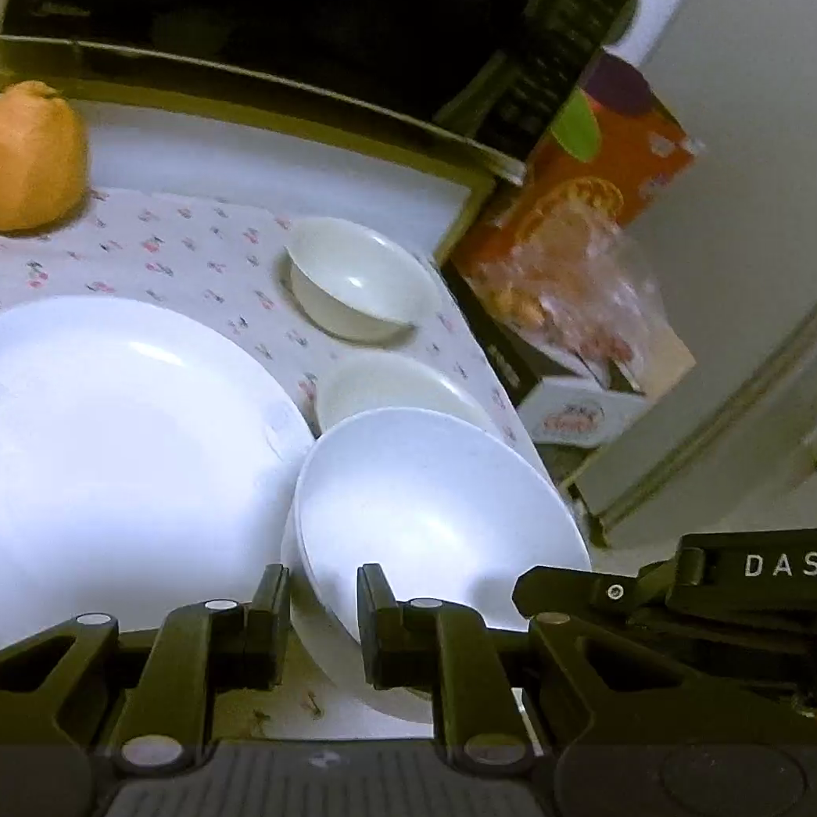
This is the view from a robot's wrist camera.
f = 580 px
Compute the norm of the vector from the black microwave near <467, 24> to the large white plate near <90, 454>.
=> Around 0.337 meters
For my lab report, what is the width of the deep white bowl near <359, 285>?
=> Around 0.096 meters
